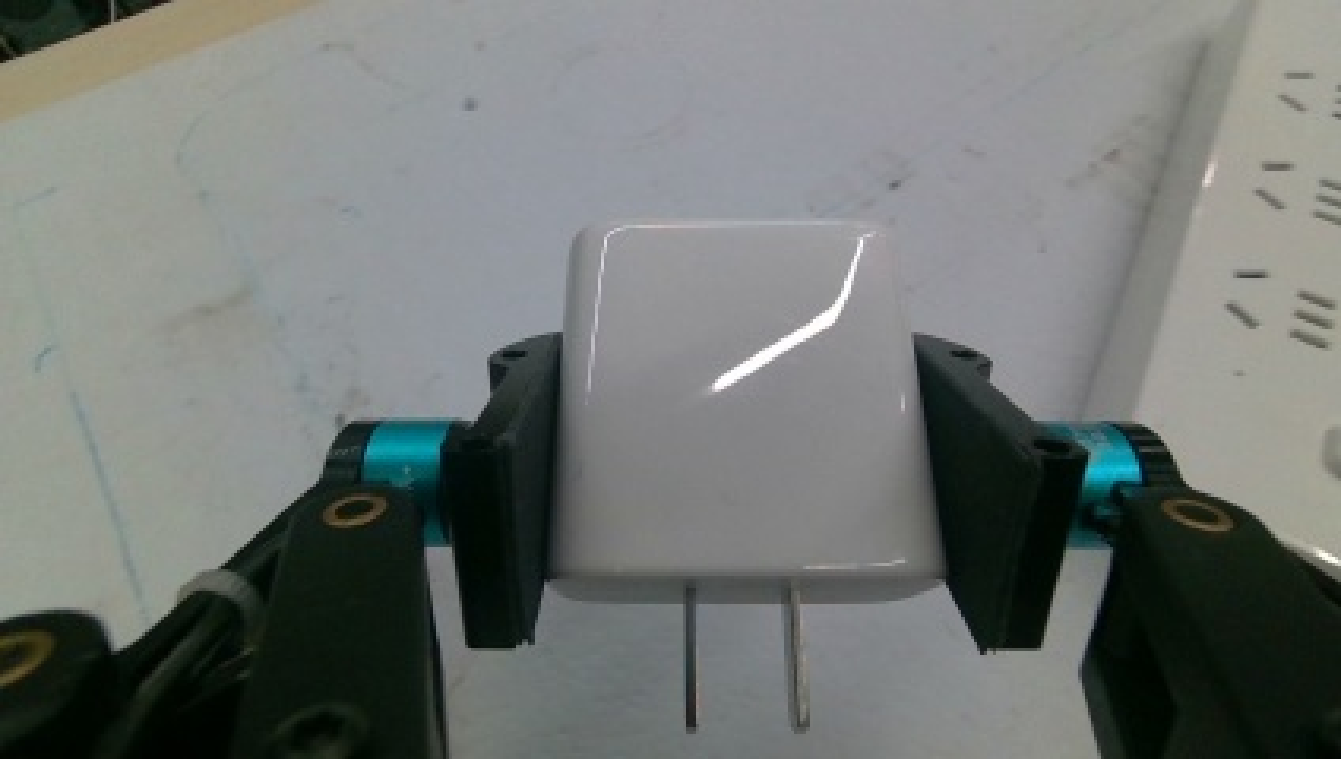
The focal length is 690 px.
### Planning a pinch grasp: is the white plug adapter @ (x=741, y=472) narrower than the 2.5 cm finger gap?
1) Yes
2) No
2

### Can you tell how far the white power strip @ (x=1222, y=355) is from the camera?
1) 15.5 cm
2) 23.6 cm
1

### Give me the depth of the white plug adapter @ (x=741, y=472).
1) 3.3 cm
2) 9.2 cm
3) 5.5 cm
2

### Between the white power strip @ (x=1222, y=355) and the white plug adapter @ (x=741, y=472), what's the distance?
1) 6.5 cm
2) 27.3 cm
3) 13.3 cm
3

